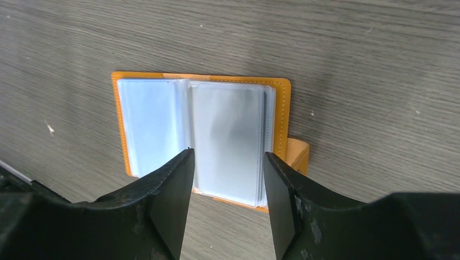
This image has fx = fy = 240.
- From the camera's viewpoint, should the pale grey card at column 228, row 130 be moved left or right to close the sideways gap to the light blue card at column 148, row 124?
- Left
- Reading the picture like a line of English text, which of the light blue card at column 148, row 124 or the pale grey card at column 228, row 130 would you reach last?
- The pale grey card
